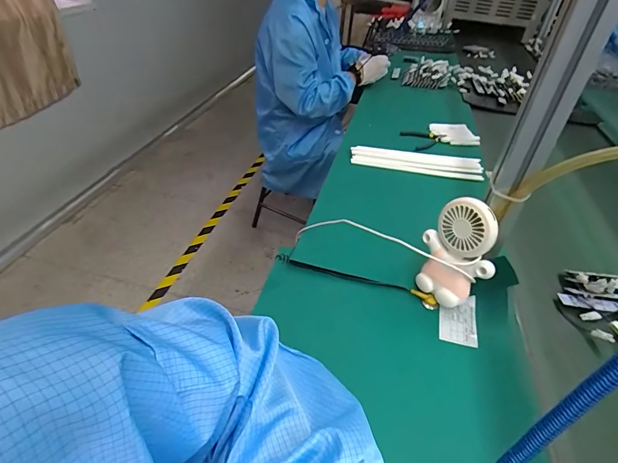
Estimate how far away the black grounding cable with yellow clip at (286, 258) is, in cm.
56.9
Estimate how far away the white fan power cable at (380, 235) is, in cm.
57.6
